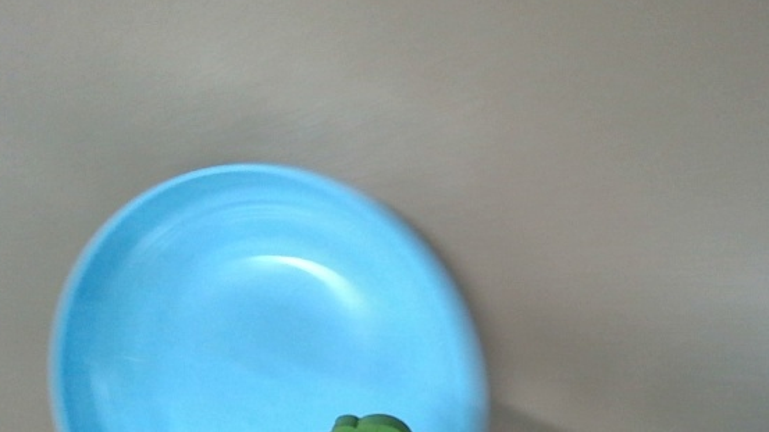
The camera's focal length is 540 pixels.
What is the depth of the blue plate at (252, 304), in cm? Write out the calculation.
True size: about 19.6 cm
Edge pixels: (52, 368), (465, 308)
Apparent size = sqrt((465 - 52)^2 + (368 - 308)^2) = 417 px
Distance = focal length * true size / apparent size = 540 * 19.6 / 417 = 25.4 cm
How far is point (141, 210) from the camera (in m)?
0.24
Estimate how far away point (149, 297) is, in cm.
25.9
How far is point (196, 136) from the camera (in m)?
0.26
